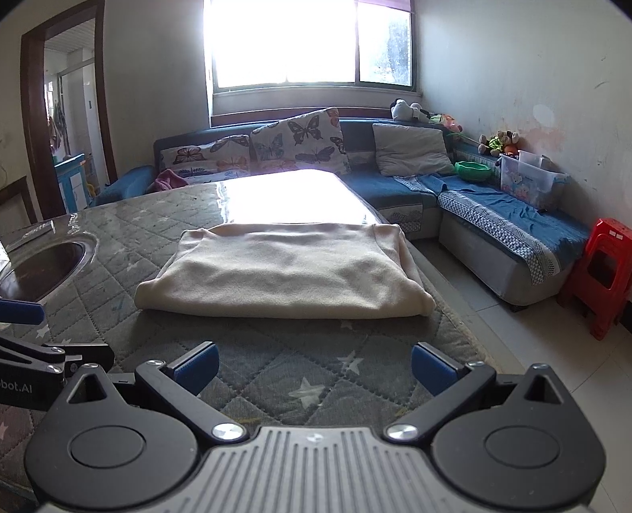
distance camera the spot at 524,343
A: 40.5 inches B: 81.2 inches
A

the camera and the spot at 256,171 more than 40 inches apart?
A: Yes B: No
A

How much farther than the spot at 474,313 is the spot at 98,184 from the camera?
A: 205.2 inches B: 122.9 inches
B

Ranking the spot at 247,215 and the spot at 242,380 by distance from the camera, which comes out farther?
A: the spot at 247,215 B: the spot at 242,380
A

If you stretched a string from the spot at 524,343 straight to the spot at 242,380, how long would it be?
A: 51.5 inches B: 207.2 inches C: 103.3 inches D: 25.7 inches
A

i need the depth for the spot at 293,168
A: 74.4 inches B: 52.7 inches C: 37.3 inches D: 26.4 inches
A

